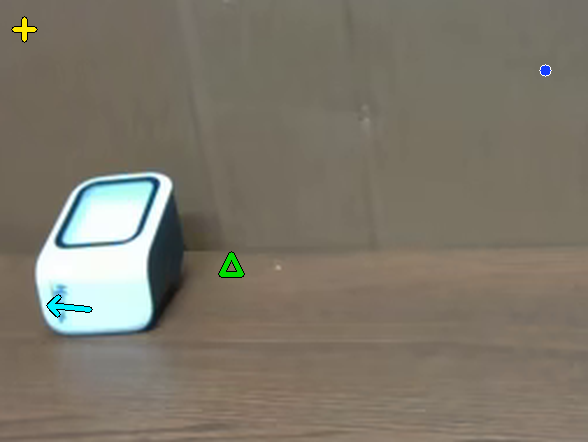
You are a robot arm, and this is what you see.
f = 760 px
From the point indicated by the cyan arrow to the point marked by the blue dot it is 0.409 metres.
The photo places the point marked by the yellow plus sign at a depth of 0.696 metres.
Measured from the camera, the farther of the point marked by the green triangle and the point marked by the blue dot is the point marked by the green triangle.
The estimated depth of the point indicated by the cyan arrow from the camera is 0.577 metres.
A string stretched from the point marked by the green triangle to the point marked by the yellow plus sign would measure 0.277 metres.
